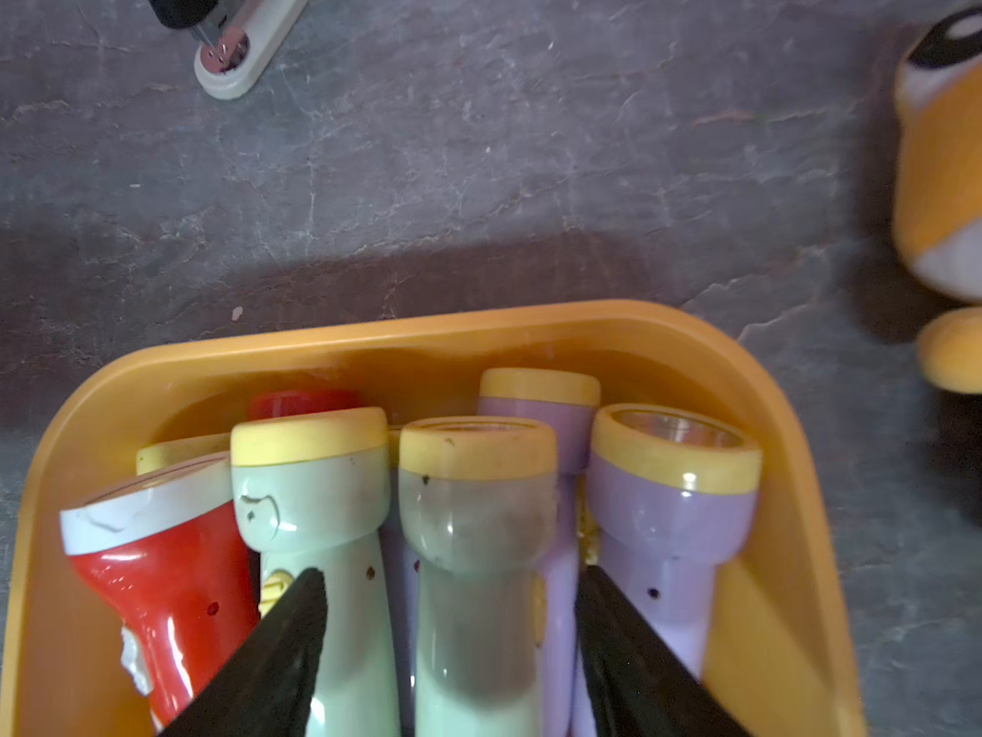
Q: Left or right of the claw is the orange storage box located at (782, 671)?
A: right
